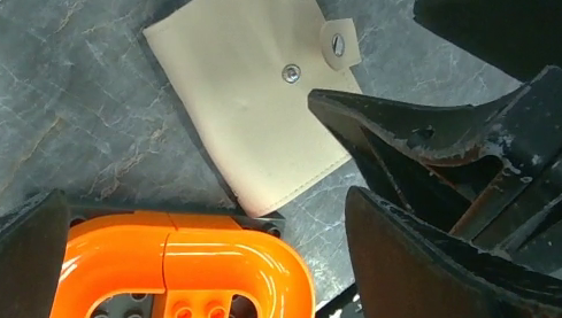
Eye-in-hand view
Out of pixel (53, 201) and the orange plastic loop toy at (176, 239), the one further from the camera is the orange plastic loop toy at (176, 239).
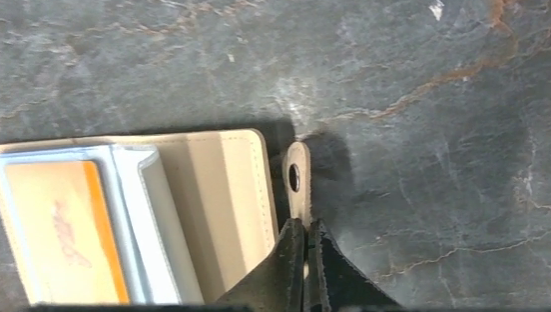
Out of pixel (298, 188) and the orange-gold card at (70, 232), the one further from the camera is the orange-gold card at (70, 232).
